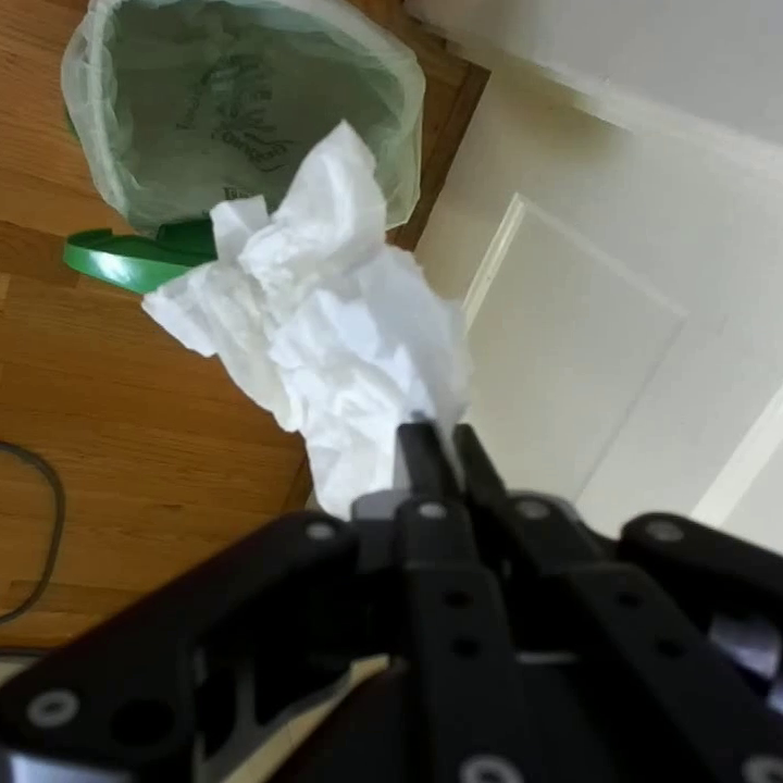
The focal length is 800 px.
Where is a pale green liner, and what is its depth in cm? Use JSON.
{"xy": [90, 102], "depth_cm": 59.6}
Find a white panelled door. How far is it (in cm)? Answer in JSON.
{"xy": [585, 314], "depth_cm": 68.8}
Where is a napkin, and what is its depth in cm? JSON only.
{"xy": [334, 314], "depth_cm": 17.6}
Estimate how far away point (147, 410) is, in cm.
101.9
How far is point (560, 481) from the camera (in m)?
0.698
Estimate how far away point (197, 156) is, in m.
0.711
